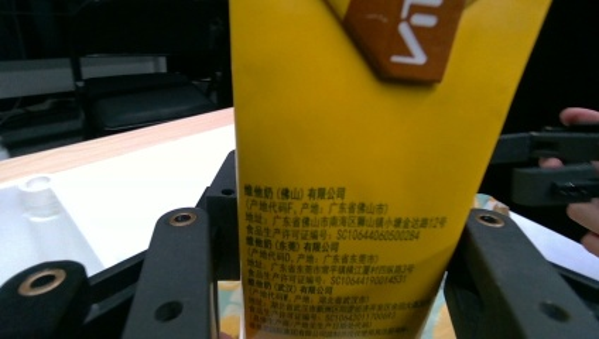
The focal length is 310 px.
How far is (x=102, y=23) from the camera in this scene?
30.33 inches

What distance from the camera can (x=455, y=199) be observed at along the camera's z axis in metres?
0.061

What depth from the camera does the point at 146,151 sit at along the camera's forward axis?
15.45 inches

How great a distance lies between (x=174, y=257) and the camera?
0.199 ft

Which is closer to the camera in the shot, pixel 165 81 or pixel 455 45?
pixel 455 45

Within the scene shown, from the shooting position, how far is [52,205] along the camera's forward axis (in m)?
0.207

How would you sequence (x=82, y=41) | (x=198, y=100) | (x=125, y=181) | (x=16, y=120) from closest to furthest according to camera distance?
(x=125, y=181), (x=82, y=41), (x=198, y=100), (x=16, y=120)

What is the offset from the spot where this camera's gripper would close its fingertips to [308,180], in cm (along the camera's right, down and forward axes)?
(-0.8, 0.0, -5.5)

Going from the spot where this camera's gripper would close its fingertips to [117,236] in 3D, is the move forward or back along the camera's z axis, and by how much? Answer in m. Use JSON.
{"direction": "forward", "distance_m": 0.164}

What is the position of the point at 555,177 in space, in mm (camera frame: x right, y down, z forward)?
(157, 5, 187)

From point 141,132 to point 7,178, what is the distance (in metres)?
0.163

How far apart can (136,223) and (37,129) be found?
1.563 meters

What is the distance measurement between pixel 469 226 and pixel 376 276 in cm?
2.5

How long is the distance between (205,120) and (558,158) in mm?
455

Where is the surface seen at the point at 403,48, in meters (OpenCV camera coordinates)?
(0.016, -0.018, 0.046)

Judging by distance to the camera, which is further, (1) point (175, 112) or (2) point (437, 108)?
(1) point (175, 112)

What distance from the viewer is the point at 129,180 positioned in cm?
34.2

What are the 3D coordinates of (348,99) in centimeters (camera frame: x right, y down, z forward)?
(0.8, -1.2, 5.1)

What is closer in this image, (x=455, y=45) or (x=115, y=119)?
(x=455, y=45)

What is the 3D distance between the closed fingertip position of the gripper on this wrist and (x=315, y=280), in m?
0.050

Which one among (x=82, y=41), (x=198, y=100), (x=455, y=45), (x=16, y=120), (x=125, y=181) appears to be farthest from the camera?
(x=16, y=120)

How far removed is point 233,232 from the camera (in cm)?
8.3

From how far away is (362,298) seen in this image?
0.071m

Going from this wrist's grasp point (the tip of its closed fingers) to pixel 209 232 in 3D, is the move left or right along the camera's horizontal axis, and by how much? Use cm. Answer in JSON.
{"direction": "left", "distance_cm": 3.1}

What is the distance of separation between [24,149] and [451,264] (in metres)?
1.789

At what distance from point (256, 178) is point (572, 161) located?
0.290 m

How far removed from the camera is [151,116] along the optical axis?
95.3 cm
